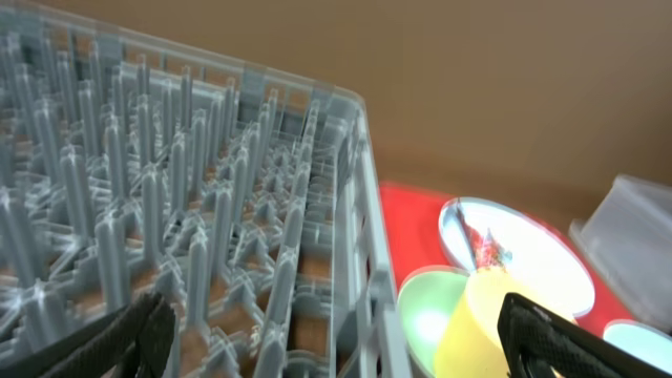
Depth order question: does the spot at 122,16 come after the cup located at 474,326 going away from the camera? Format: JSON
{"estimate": true}
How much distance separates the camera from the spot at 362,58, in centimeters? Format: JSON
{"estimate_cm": 55.1}
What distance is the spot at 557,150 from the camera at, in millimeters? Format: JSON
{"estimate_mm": 653}
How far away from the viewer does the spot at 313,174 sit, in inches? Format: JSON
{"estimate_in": 17.6}
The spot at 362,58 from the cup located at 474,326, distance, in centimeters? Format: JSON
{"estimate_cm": 45.4}
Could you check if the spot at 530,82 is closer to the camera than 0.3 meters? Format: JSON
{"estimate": false}
